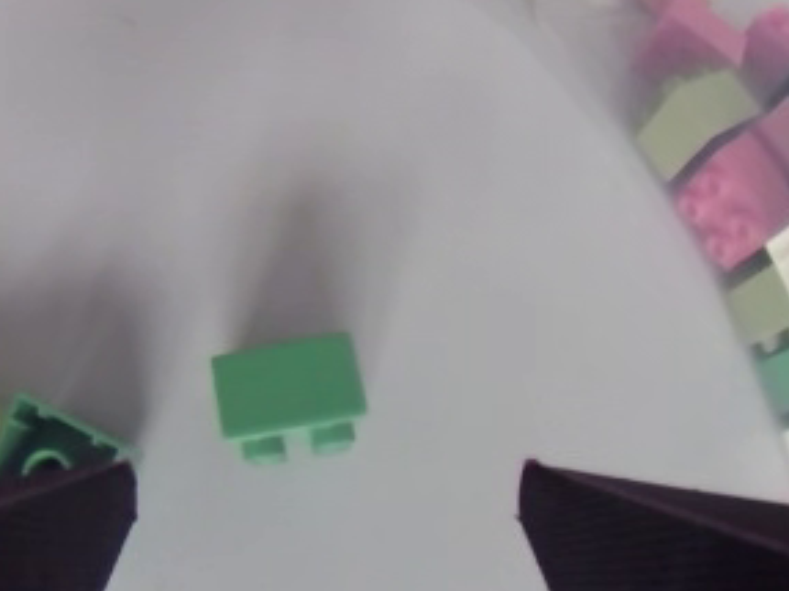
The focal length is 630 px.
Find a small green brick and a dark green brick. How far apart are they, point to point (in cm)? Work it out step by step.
Small green brick: at (292, 391), depth ≈ 13.3 cm
Dark green brick: at (50, 438), depth ≈ 13.9 cm
Gap across the image ≈ 6.1 cm
Depth gap = 13.9 − 13.3 = 0.6 cm
Distance = √(gap across the image² + depth gap²) = √(6.1² + 0.6²) = 6.1 cm
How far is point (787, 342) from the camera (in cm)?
15.2
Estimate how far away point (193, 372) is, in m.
0.164
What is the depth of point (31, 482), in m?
0.074
